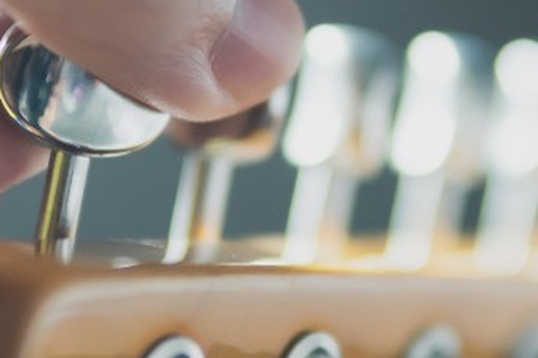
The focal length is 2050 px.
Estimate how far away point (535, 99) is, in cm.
31.4
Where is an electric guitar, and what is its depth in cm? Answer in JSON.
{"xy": [338, 300], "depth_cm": 22.7}
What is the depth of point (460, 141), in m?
0.305
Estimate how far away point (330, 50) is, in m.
0.272
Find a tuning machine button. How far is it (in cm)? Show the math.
Location: (335, 133)
Edge pixels: (310, 261), (357, 27)
Apparent span = sqrt((357 - 310)^2 + (261 - 27)^2) = 239 px
Physical span ≈ 3.2 cm
Distance = focal length * physical span / apparent span = 2050 * 3.2 / 239 = 27.4 cm
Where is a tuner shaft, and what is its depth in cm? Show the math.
Location: (61, 205)
Edge pixels: (53, 258), (69, 153)
Apparent span = sqrt((69 - 53)^2 + (258 - 153)^2) = 106 px
Physical span ≈ 1.0 cm
Distance = focal length * physical span / apparent span = 2050 * 1.0 / 106 = 19.3 cm
